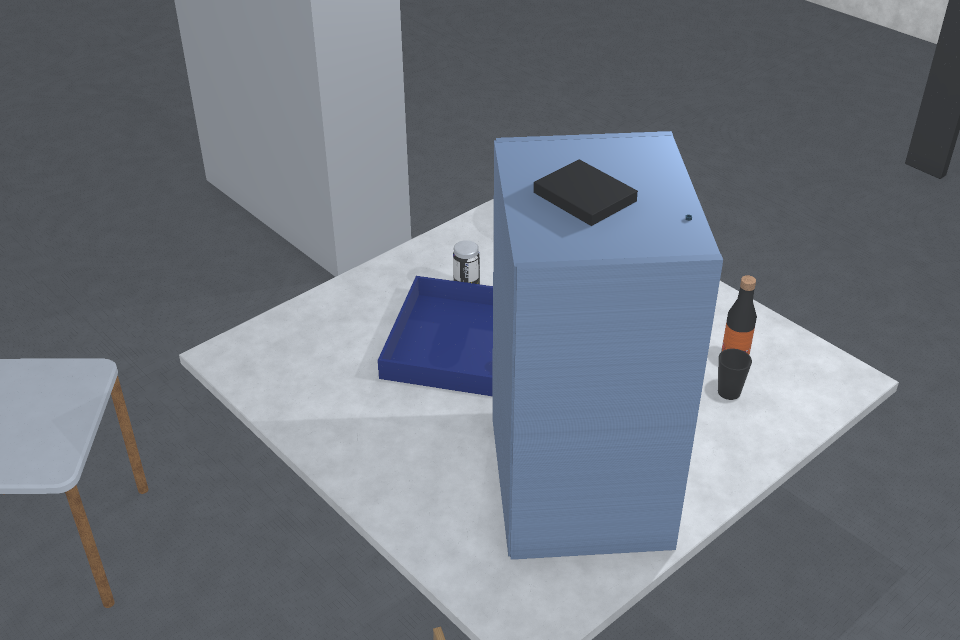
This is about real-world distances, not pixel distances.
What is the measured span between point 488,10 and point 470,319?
3.35m

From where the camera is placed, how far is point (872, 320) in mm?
3718

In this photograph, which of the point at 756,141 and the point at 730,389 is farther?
the point at 756,141

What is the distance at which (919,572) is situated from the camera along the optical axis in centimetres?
292.3

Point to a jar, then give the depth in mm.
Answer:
(466, 262), 2601 mm

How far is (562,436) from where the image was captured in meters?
1.88

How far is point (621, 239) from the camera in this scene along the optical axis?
1716 millimetres

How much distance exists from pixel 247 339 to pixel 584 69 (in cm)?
297.0

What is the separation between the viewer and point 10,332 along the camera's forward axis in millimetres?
3680

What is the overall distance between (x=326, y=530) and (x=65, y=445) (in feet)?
2.39

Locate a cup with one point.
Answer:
(732, 372)

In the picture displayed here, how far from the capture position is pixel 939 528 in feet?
9.96

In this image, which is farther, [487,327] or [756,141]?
[756,141]

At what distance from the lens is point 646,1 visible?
5673mm

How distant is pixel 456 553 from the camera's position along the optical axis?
2083 mm

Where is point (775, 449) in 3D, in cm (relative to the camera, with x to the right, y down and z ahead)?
(59.2, 25.9, 228.6)

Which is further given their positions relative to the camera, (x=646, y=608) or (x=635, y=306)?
(x=646, y=608)

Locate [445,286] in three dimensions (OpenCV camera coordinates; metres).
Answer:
(-0.080, -0.078, 2.642)

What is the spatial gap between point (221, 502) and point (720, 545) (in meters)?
1.34
